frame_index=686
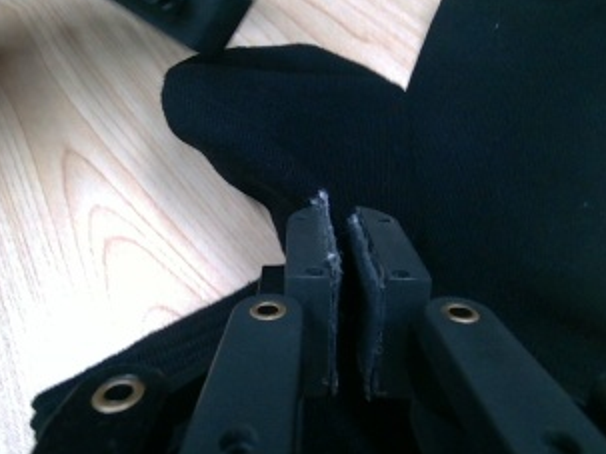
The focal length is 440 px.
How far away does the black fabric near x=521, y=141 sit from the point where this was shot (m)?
It's roughly 0.150 meters from the lens.
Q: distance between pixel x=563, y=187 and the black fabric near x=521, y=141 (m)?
~0.022 meters
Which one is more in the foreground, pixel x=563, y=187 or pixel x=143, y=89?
Pixel x=563, y=187 is in front.
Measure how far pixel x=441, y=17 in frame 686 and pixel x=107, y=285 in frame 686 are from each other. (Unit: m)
It's about 0.169 meters.
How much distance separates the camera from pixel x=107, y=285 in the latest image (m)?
Roughly 0.132 meters from the viewpoint.
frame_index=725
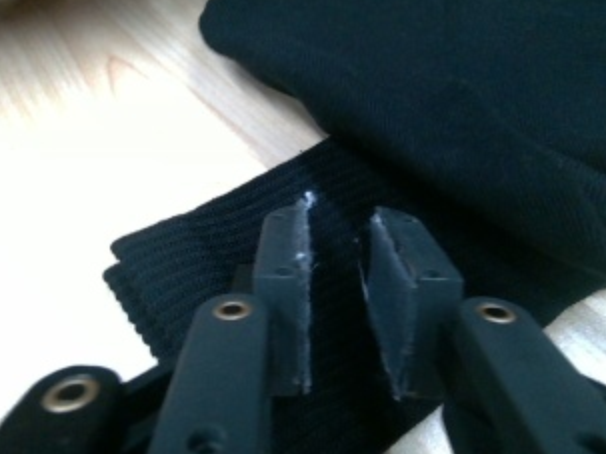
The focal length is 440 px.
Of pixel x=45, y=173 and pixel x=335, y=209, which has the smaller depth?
Looks like pixel x=335, y=209.
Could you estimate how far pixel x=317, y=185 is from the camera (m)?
Pixel x=317, y=185 sits about 0.116 meters away.
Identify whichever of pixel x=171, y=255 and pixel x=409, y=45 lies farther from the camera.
Pixel x=409, y=45 is more distant.
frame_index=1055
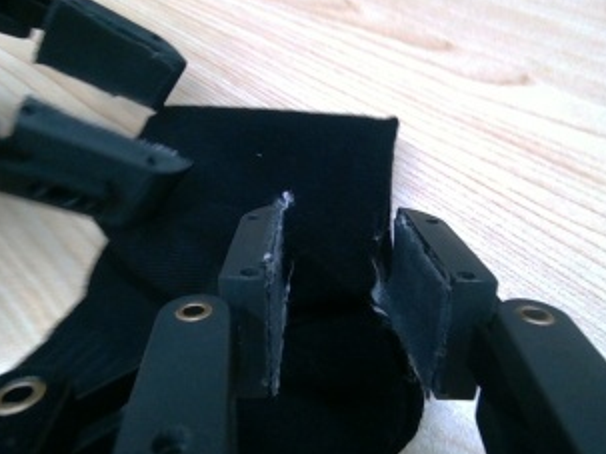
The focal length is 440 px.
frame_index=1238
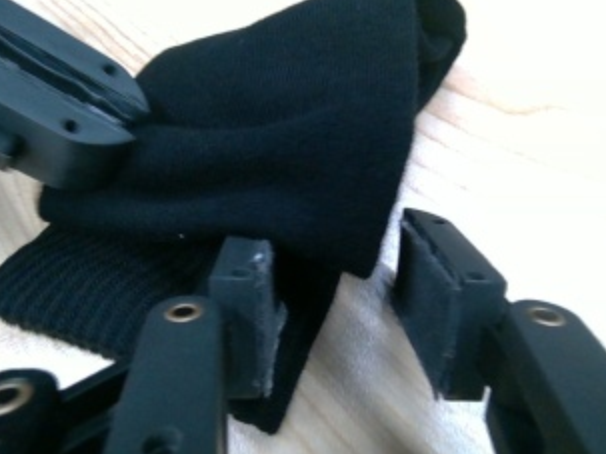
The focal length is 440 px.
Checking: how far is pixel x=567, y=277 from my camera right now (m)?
Roughly 0.109 meters from the viewpoint.
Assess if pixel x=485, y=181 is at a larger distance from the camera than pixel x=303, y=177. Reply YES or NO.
YES
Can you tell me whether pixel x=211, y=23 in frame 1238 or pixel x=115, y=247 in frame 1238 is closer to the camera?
Going with pixel x=115, y=247 in frame 1238.
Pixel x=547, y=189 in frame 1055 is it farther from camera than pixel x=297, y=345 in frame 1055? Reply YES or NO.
YES
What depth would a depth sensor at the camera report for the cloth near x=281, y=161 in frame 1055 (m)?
Approximately 0.128 meters.
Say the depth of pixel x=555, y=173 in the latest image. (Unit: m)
Approximately 0.125 meters.
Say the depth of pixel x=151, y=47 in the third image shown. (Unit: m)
I'd estimate 0.134 meters.
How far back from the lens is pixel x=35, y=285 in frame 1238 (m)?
The depth is 0.112 meters.
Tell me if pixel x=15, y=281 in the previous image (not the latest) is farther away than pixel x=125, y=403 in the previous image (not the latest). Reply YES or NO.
YES
